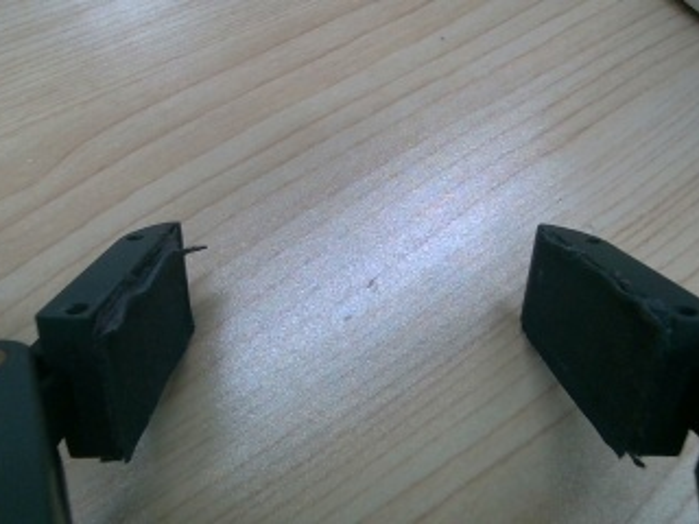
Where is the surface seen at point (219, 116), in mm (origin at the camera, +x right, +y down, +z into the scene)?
(-36, -40, 128)

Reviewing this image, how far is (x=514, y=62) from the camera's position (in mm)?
143

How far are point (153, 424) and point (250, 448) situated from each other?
20 mm

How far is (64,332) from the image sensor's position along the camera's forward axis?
0.198 ft

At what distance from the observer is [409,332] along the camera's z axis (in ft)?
0.34

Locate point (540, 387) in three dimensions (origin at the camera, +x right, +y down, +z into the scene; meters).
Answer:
(0.040, 0.027, 0.102)

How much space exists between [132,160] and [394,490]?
0.329 feet

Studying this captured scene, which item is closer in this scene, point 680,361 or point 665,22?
point 680,361

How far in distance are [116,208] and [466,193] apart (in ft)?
0.29

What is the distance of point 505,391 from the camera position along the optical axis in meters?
0.10

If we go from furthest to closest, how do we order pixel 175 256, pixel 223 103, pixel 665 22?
pixel 665 22 → pixel 223 103 → pixel 175 256

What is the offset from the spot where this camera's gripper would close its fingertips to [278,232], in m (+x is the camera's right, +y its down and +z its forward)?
(-0.017, -0.003, 0.006)

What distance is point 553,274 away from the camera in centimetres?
8.5

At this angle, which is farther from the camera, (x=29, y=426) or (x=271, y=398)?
(x=271, y=398)

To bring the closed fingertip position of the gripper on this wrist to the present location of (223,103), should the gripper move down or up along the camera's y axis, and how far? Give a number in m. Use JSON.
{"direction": "up", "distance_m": 0.040}

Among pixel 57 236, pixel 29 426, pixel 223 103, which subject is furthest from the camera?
pixel 223 103

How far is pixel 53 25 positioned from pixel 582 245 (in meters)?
0.16

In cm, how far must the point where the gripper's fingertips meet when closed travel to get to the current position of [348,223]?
1.0

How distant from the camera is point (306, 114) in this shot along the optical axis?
0.427ft

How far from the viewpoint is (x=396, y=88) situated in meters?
0.14

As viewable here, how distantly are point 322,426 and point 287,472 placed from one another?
0.01 meters

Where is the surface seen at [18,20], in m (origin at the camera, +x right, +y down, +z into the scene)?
(-0.102, -0.074, 0.140)

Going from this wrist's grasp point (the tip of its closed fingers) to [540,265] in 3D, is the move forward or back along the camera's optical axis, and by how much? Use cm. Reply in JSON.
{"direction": "back", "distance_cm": 2.0}

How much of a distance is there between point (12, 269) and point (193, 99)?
2.50 inches

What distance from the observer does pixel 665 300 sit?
0.07 meters

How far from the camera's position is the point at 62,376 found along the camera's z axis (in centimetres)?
6.2

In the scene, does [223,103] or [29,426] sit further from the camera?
[223,103]
